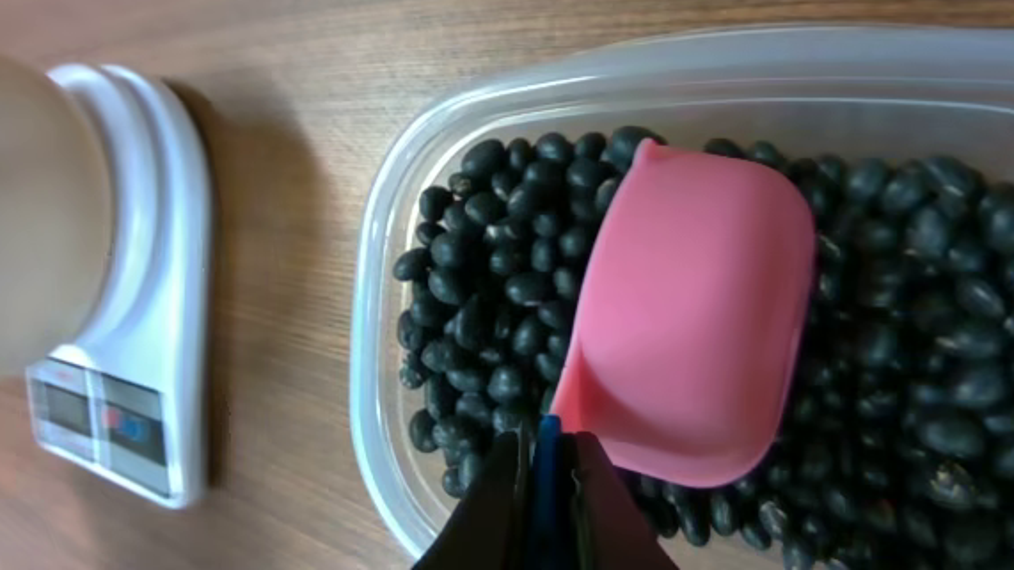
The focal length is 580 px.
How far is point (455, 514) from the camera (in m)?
0.066
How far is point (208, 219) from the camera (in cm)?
28.1
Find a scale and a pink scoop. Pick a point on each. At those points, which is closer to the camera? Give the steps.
Scale: at (116, 386), depth ~ 29.4 cm
Pink scoop: at (681, 364), depth ~ 10.8 cm
Depths: 10.8 < 29.4
Answer: pink scoop
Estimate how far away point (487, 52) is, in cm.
21.3
